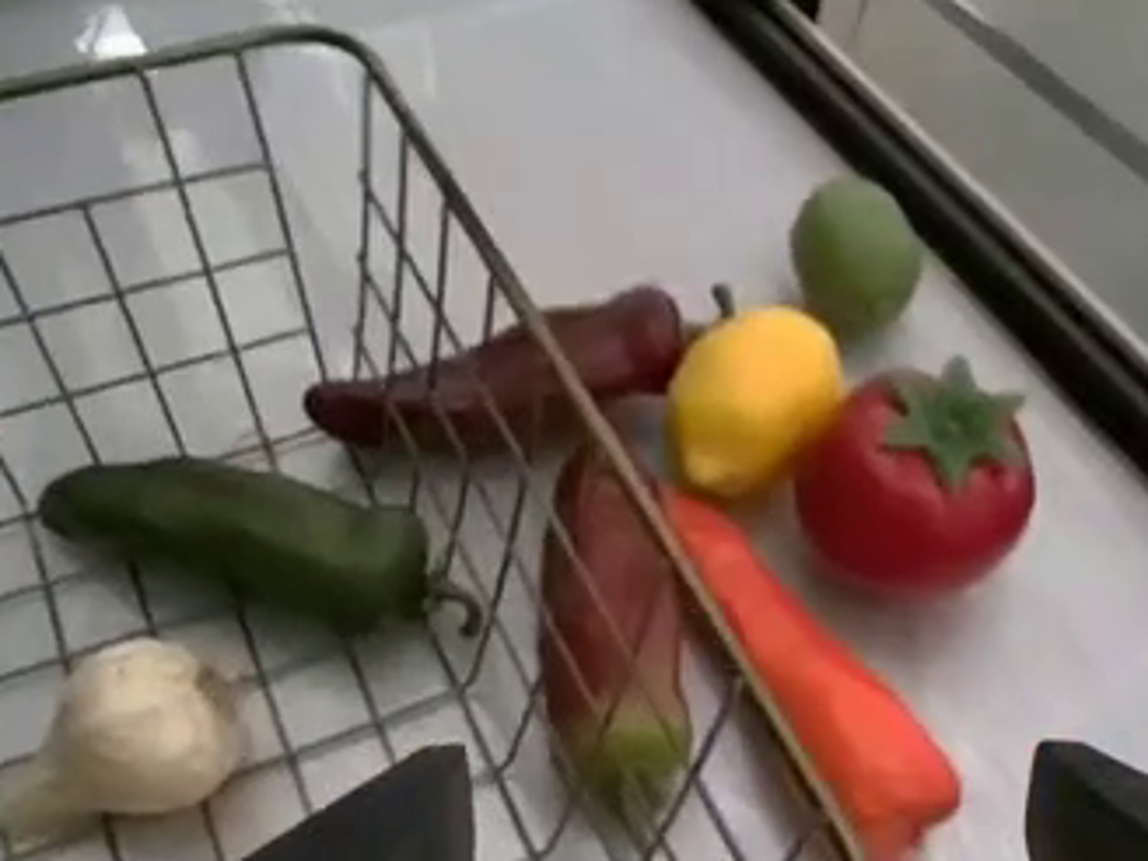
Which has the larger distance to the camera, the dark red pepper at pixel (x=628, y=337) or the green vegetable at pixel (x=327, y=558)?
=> The dark red pepper.
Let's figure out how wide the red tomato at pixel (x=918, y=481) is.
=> 0.065 metres.
